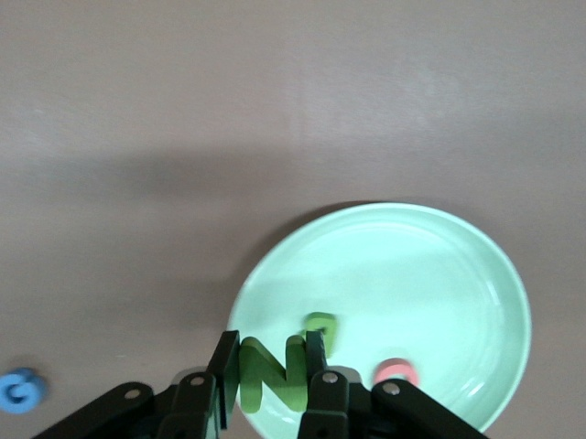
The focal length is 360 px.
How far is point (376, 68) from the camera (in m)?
0.216
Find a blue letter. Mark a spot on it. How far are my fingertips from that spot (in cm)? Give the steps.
Where the fingertips would meet: pixel (271, 349), depth ~ 16.4 cm
Blue letter: pixel (21, 390), depth ~ 25.0 cm
Ahead = object depth - fingertip depth = 25.0 - 16.4 = 8.6 cm
Right of the fingertips ~ -18.4 cm
Down from the fingertips ~ 6.1 cm
Total distance = sqrt(ahead**2 + right**2 + down**2) = sqrt(8.6**2 + (-18.4)**2 + 6.1**2) = 21.2 cm
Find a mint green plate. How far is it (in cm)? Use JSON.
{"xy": [439, 264], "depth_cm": 24.0}
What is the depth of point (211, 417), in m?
0.099
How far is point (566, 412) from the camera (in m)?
0.272
